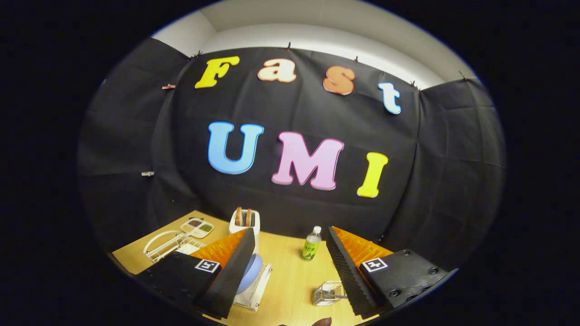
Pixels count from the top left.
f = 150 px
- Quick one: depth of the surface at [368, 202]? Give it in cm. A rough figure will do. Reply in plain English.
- Estimated at 81 cm.
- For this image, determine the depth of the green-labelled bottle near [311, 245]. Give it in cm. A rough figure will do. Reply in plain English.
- Looks like 50 cm.
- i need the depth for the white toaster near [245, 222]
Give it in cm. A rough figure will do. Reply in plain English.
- Close to 55 cm.
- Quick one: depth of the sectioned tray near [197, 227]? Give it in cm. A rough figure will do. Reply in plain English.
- 58 cm.
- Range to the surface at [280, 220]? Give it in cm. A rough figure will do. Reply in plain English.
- Close to 80 cm.
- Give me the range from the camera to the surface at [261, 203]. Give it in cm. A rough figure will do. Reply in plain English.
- Maybe 78 cm.
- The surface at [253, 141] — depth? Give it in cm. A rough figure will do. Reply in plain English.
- I'd estimate 73 cm.
